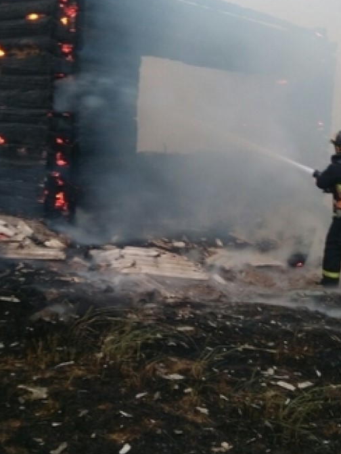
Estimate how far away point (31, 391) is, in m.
3.940
